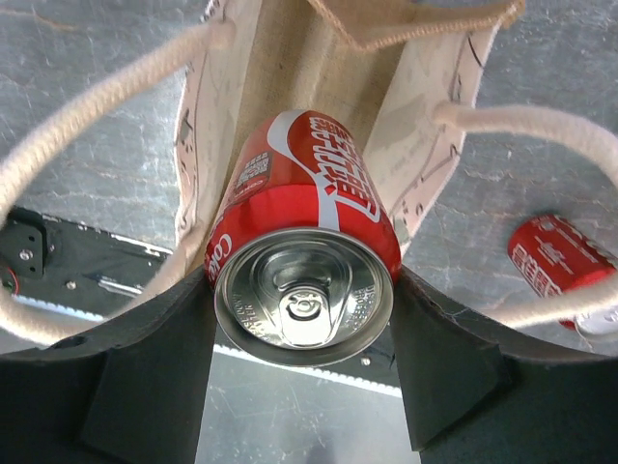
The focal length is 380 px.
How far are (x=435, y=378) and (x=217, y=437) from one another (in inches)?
21.69

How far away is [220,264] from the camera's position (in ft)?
0.36

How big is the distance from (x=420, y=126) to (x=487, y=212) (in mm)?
178

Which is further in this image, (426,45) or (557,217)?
(557,217)

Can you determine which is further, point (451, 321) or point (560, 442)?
point (451, 321)

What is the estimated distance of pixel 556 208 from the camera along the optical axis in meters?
0.37

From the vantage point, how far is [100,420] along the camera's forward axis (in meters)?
0.06

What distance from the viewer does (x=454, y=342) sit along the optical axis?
82mm

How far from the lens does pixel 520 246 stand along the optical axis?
0.36 m

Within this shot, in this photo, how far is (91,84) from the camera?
1.040 feet

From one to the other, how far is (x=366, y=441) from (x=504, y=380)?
1.844ft

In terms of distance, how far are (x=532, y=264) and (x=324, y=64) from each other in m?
0.25

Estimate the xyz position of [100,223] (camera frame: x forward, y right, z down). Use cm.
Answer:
(38.2, -21.2, -1.0)

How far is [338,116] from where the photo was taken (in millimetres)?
322

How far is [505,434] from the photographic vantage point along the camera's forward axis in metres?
0.07

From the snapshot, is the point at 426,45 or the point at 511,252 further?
the point at 511,252

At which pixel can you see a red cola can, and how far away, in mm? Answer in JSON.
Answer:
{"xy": [309, 222], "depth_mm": 103}

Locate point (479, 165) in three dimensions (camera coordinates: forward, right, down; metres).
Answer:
(0.346, 0.157, -0.062)
